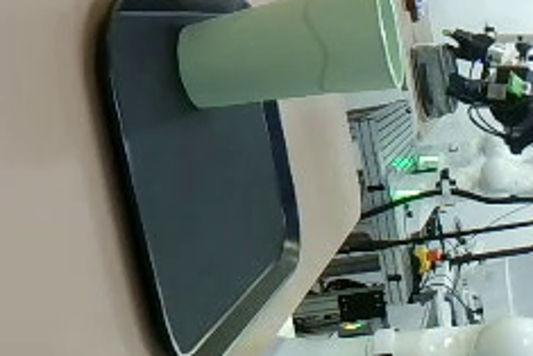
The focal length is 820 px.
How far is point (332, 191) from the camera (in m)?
1.125
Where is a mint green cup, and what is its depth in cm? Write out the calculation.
Location: (334, 37)
Opposite edges: (285, 0), (295, 97)
Apparent size = sqrt((295 - 285)^2 + (97 - 0)^2) = 98 px
True size: about 6.9 cm
Distance = focal length * true size / apparent size = 820 * 6.9 / 98 = 57.7 cm
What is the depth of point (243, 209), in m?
0.715
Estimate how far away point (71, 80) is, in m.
0.453
